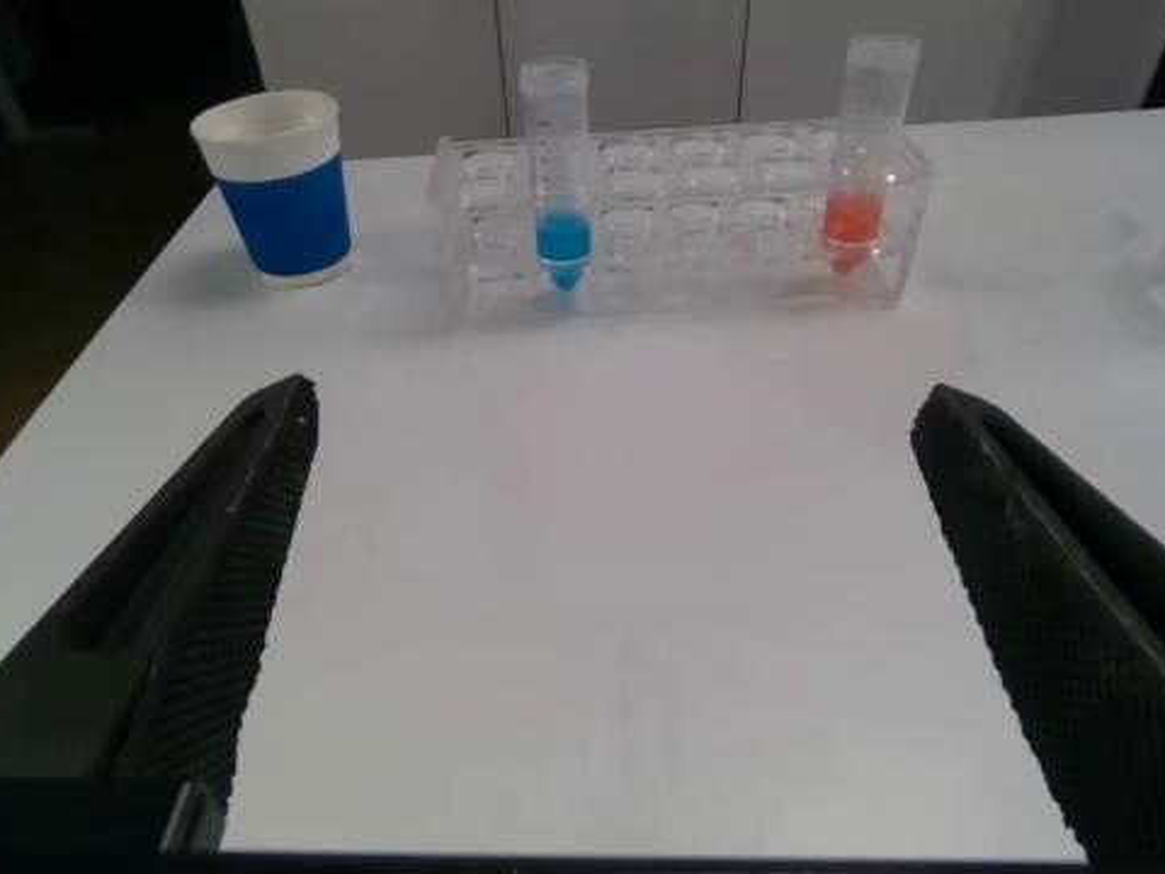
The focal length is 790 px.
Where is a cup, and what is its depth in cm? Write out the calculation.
Position in the image: (282, 219)
Endpoints: (260, 93), (281, 284)
Size in pixels = √((281 - 260)² + (284 - 93)²) = 192 px
Physical size ≈ 10.7 cm
Distance from the camera = focal length × physical size / size in pixels = 790 × 10.7 / 192 = 44.0 cm
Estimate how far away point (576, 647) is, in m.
0.267
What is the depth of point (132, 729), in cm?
6.8
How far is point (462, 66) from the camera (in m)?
1.271
